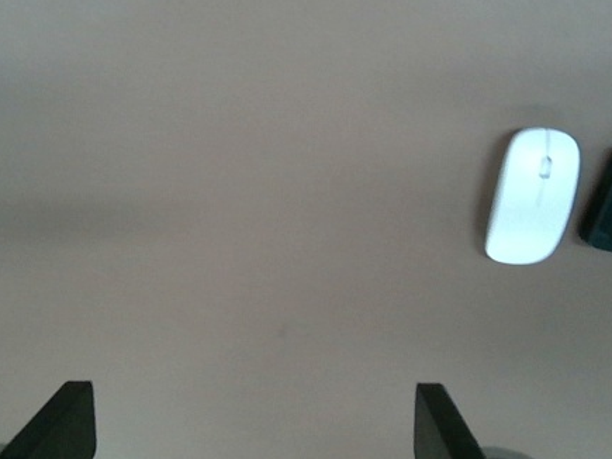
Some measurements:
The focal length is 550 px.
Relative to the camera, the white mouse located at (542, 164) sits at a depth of 40.9 cm.
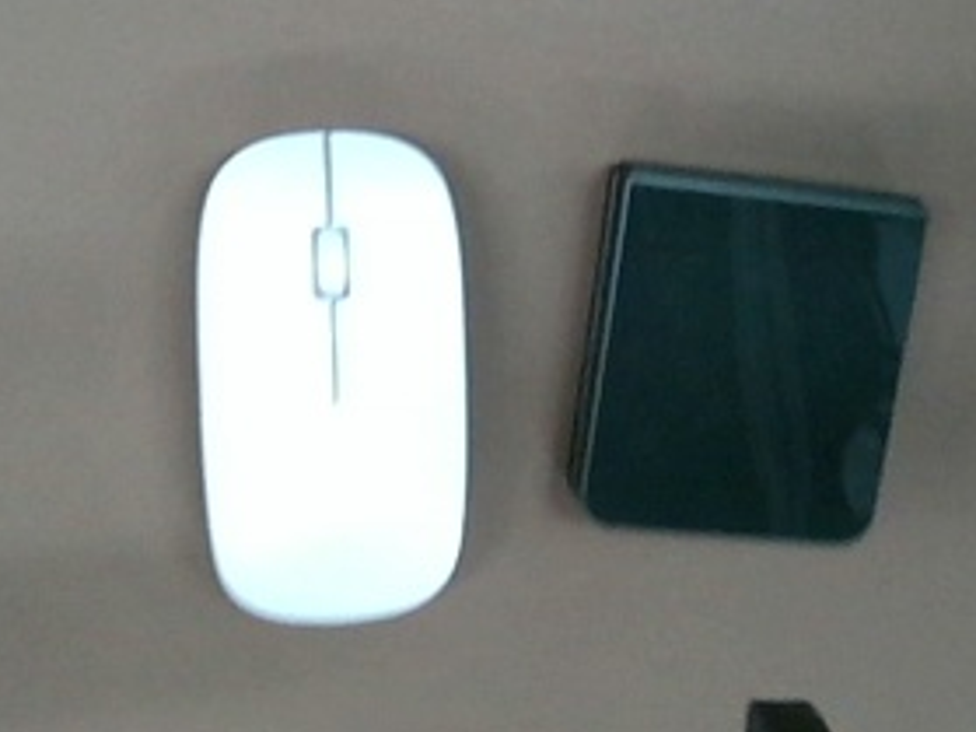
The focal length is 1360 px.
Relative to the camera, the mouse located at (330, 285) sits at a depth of 28.6 cm.
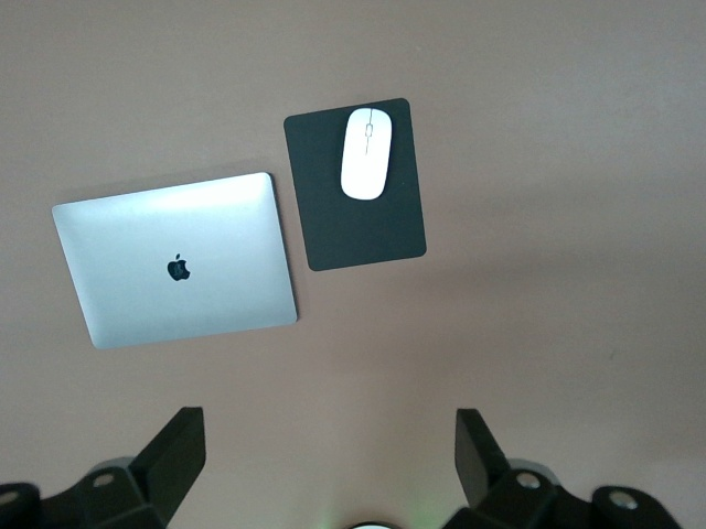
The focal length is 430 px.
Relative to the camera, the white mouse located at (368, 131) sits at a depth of 53.5 cm.
